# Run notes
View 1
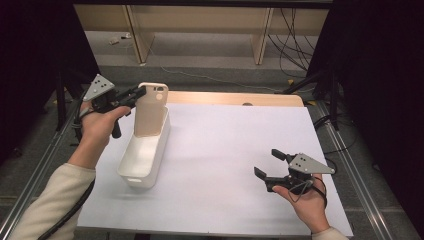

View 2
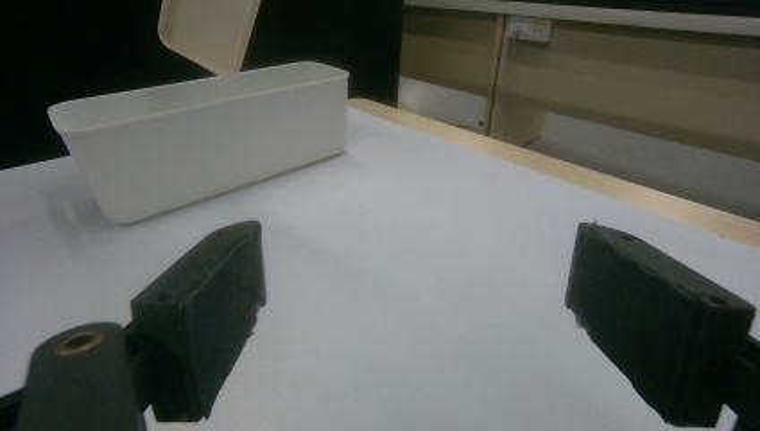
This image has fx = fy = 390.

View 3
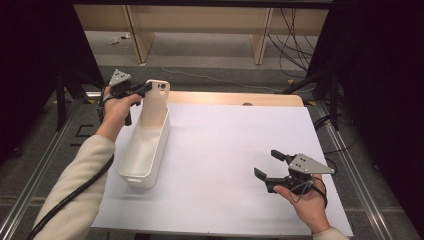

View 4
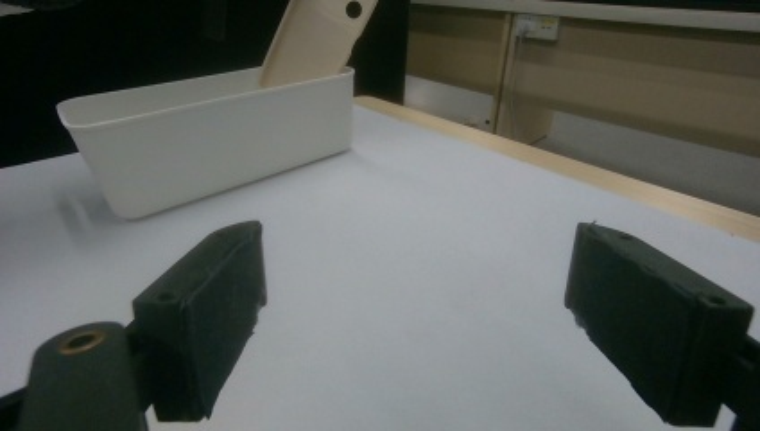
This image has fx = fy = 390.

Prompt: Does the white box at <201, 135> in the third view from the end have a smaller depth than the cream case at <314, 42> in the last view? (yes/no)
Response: Yes.

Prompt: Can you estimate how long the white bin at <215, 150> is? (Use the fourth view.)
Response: 25.3 cm.

